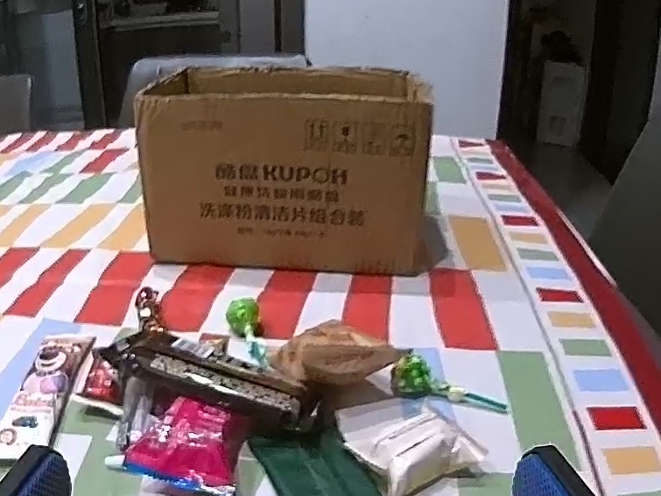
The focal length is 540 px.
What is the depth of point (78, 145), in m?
0.82
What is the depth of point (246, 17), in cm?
165.3
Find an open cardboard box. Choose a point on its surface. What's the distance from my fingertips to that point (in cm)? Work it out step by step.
Where the fingertips would meet: at (296, 437), depth ≈ 12.9 cm
Open cardboard box: at (284, 177), depth ≈ 41.5 cm
Forward = object depth - fingertip depth = 41.5 - 12.9 = 28.6 cm
Right of the fingertips ≈ -0.7 cm
Down from the fingertips ≈ -12.3 cm
Straight-line distance = sqrt(forward^2 + right^2 + down^2) = sqrt(28.6^2 + (-0.7)^2 + (-12.3)^2) = 31.1 cm
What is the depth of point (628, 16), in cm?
243.9
